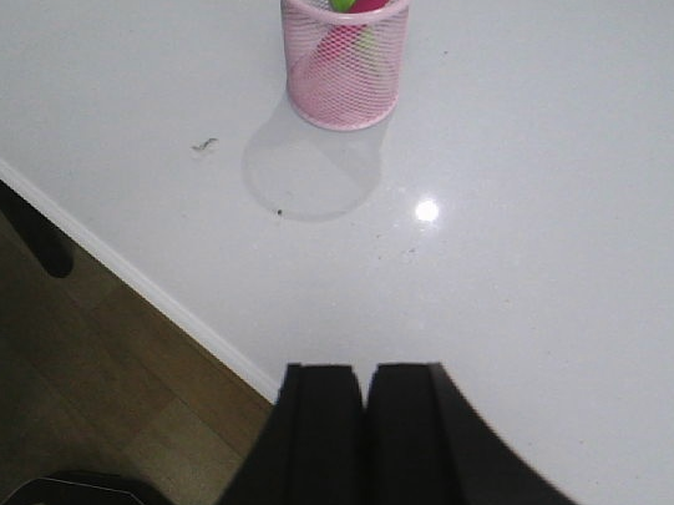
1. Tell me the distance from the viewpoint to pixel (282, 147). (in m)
Estimated at 0.420 m.
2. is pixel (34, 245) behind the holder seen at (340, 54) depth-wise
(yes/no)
Yes
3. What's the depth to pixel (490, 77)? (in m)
Its depth is about 0.451 m.
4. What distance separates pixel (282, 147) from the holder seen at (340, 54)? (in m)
Around 0.083 m.
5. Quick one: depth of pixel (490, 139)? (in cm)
Roughly 42.5 cm.
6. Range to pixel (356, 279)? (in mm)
372 mm.
